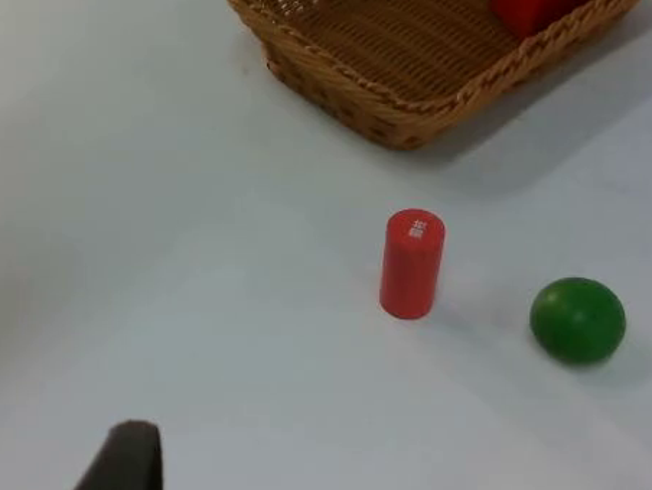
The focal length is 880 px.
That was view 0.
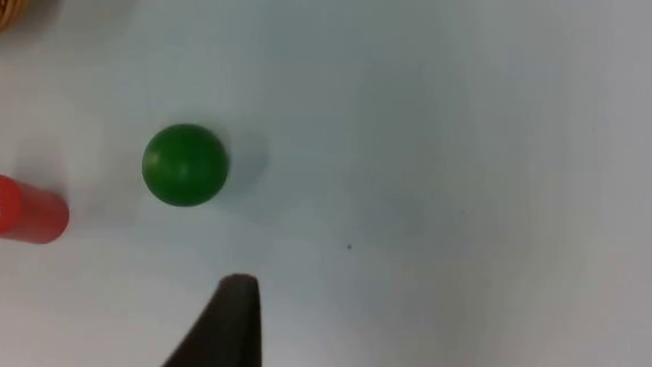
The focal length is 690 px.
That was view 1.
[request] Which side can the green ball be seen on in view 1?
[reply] left
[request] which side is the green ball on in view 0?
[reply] right
